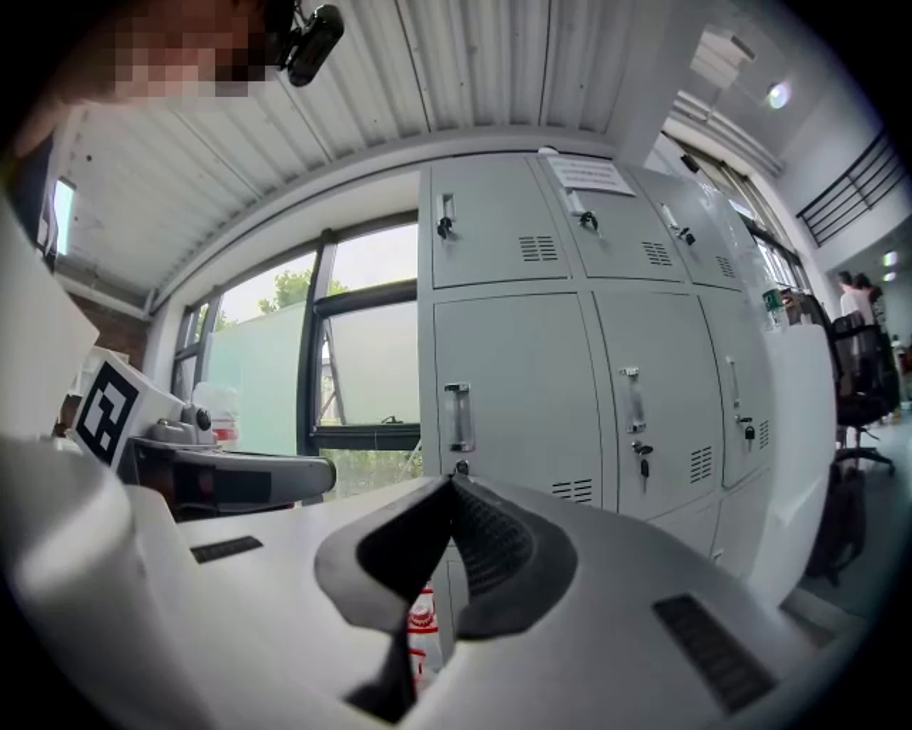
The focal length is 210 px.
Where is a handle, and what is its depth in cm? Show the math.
Pixel: (460, 407)
Endpoints: (456, 383), (461, 451)
Size in pixels = √((461 − 456)² + (451 − 383)²) = 68 px
Actual size ≈ 10.7 cm
Depth = focal length × actual size ÷ size in pixels = 210 × 10.7 ÷ 68 = 33.0 cm
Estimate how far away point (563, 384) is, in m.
0.318
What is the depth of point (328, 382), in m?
1.297
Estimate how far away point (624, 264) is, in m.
0.341
